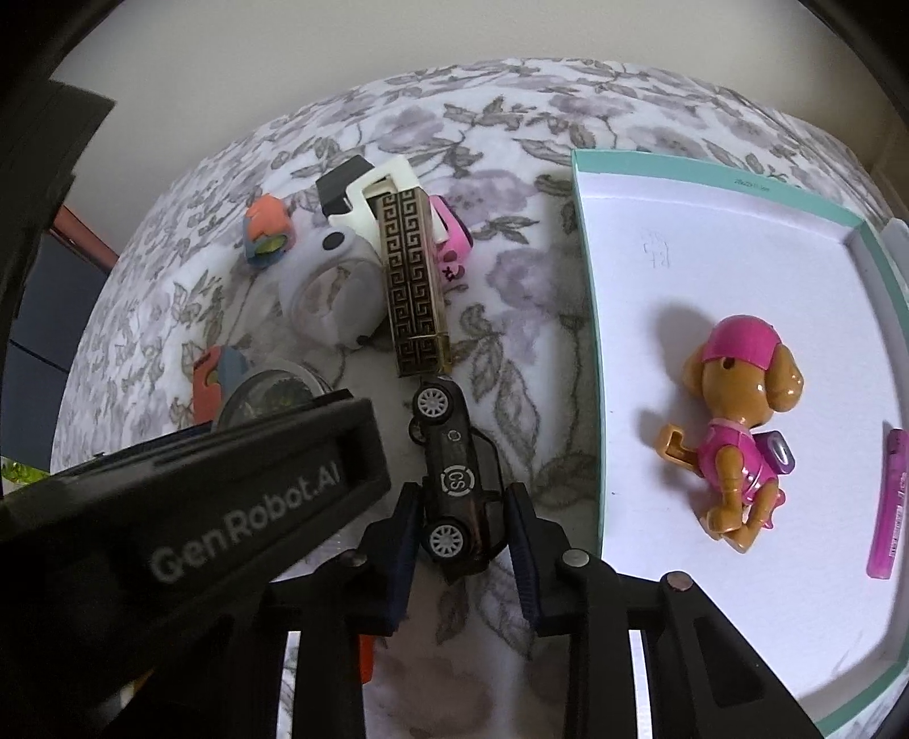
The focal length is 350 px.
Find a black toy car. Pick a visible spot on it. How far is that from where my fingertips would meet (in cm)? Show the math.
Where the fingertips would meet: pixel (463, 497), depth: about 12.9 cm
Black toy car: pixel (462, 483), depth: about 10.7 cm
Forward = object depth - fingertip depth = 10.7 - 12.9 = -2.2 cm
Right of the fingertips: about -0.1 cm
Down from the fingertips: about -1.1 cm
Straight-line distance = sqrt(forward^2 + right^2 + down^2) = sqrt((-2.2)^2 + (-0.1)^2 + (-1.1)^2) = 2.5 cm
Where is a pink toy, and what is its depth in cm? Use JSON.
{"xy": [453, 252], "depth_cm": 14.9}
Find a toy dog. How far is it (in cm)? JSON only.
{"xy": [746, 376], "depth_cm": 8.4}
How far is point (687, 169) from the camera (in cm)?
12.6
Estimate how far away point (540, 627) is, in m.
0.065
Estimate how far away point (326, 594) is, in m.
0.063
